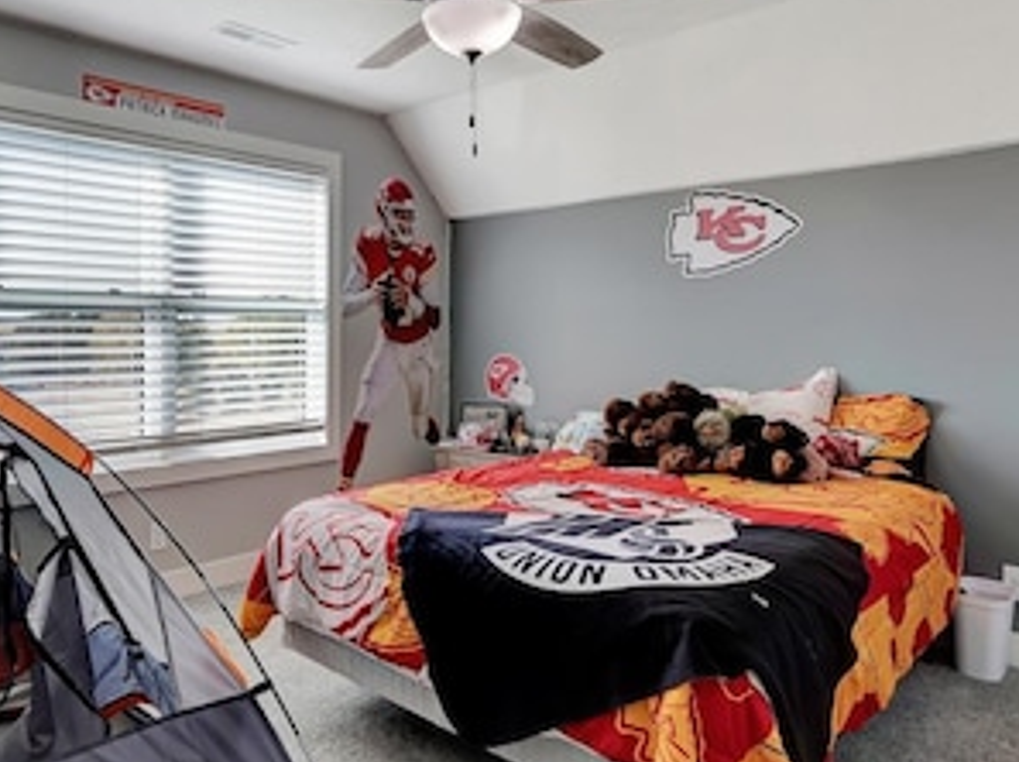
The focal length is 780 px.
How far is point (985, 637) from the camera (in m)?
2.811
